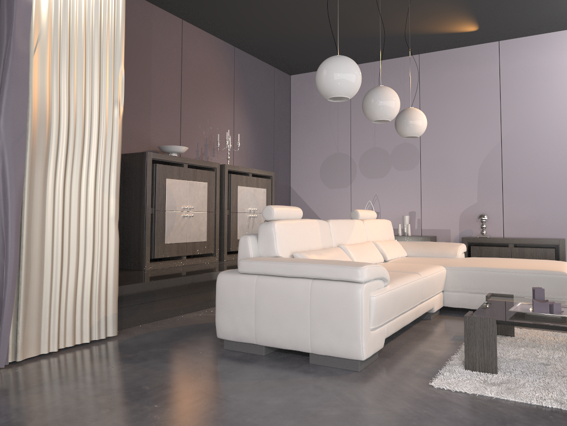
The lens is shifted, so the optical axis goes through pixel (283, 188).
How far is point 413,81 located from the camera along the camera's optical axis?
21.9ft

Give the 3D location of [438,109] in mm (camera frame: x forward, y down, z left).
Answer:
(6488, -1046, -2047)

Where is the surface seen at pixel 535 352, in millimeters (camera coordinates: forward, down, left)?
(2782, 928, -1428)

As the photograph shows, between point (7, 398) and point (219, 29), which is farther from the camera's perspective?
point (219, 29)

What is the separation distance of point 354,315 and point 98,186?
1767 millimetres

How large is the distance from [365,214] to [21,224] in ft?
9.71

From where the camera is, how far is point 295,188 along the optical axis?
7506 mm

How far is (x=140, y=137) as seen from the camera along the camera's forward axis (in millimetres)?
4934

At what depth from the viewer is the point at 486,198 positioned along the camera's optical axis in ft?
20.1

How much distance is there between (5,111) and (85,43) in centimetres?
80

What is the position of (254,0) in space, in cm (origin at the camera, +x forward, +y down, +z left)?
(503, -193, 30)

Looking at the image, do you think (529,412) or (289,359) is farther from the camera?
(289,359)

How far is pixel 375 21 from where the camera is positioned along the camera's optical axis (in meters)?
5.57

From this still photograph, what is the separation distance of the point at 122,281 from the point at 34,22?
6.10ft

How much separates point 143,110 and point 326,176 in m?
3.13

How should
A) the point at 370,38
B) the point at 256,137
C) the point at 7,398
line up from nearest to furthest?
the point at 7,398 < the point at 370,38 < the point at 256,137

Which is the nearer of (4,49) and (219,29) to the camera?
(4,49)

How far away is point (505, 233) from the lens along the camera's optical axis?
6.00 meters

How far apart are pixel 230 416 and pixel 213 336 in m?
1.33

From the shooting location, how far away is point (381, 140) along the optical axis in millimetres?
6854

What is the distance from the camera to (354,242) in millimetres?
4043

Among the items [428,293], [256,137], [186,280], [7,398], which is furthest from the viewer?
[256,137]

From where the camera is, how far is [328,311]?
2527 millimetres
